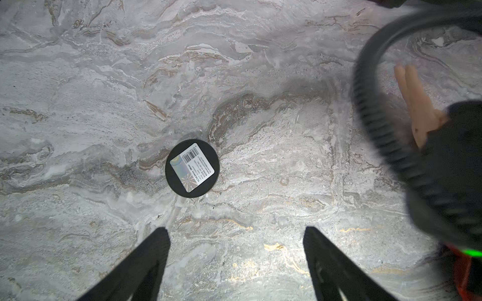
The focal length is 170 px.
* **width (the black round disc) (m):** 0.081
